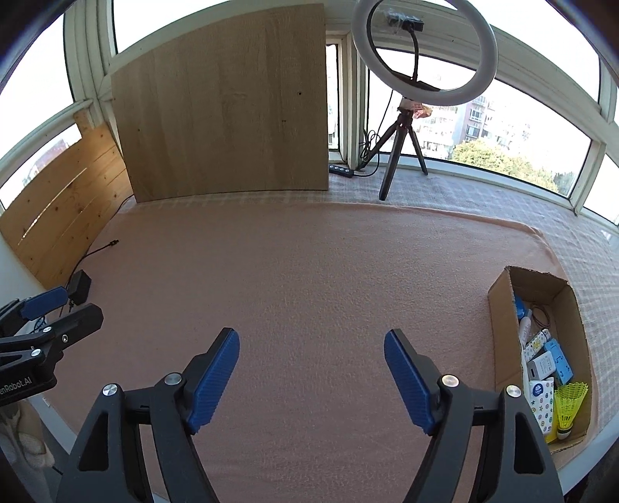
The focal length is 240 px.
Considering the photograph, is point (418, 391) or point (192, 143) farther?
point (192, 143)

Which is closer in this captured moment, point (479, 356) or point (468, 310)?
point (479, 356)

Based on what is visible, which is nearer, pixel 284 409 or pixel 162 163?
pixel 284 409

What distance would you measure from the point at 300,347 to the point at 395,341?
189 mm

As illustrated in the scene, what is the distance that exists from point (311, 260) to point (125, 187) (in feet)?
2.169

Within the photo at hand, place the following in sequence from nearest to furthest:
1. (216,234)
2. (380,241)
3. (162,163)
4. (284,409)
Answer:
(284,409) → (380,241) → (216,234) → (162,163)

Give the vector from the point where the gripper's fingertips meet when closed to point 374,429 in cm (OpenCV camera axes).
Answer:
(6.6, 13.4, 7.5)

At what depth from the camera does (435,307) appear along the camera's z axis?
11.46 inches

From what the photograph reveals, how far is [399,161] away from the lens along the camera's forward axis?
533mm

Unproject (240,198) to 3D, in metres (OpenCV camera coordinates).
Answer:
(-0.152, -0.149, 0.483)

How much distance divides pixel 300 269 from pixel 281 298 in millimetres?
54

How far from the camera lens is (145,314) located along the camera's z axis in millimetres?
307

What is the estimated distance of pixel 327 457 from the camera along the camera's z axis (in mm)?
188

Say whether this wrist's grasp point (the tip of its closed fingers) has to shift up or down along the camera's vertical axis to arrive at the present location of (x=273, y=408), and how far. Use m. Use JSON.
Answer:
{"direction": "down", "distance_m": 0.117}

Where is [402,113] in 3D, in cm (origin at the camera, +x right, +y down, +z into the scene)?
(18.0, -30.4, 37.2)

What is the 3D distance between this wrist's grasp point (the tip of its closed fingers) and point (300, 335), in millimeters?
160

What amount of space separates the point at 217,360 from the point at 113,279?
45.0 centimetres

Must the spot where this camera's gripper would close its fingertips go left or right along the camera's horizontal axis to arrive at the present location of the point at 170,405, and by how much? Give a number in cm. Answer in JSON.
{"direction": "left", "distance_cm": 4.7}

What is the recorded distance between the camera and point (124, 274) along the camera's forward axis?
0.364 metres

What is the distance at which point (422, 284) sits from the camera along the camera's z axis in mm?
317

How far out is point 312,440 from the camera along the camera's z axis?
202 mm

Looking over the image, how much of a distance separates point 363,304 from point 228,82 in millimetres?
471

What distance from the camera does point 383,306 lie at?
0.300 meters

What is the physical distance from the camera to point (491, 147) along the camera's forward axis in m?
0.461

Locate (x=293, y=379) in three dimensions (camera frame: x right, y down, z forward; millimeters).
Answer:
(-20, 125, 248)

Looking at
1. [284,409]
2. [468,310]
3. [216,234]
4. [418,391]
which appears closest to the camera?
[418,391]

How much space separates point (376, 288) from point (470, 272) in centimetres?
16.7
